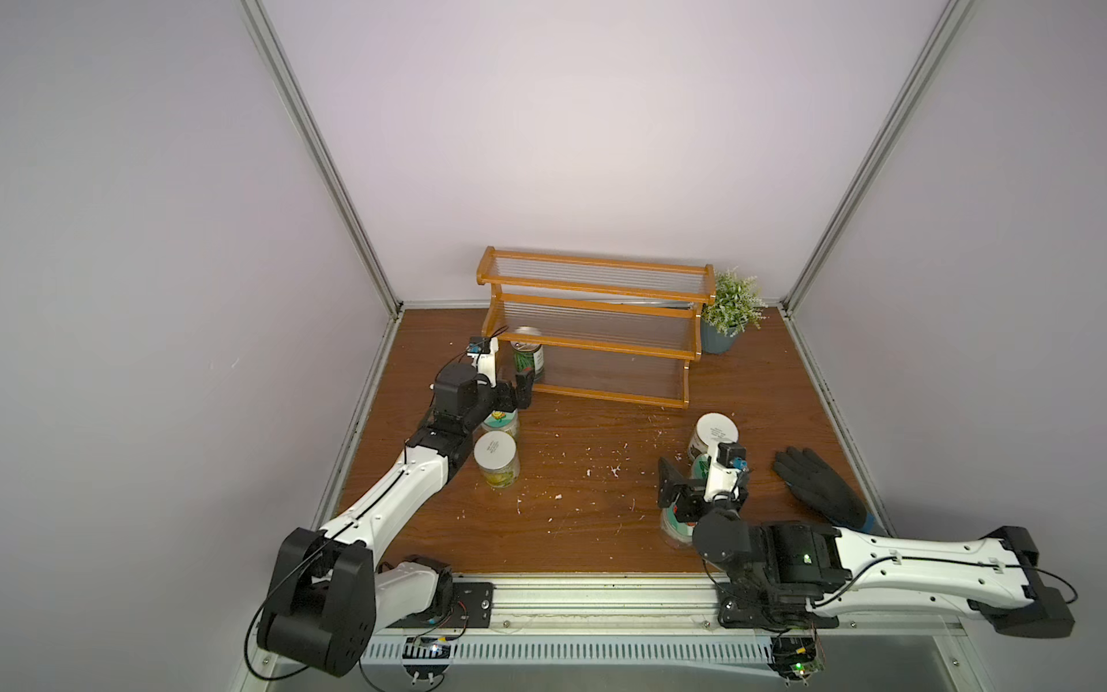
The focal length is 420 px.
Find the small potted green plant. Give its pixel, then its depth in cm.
(738, 307), 98.1 cm
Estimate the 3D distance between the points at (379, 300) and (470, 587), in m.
0.82
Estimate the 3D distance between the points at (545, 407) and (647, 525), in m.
0.35
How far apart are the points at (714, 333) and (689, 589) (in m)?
0.56
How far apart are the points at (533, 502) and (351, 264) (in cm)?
75.6
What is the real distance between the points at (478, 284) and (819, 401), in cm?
89.6
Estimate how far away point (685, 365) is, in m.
1.03
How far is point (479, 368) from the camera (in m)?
0.74
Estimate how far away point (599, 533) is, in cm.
83.3
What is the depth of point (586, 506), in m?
0.86
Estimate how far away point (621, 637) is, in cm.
72.1
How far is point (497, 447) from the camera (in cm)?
84.9
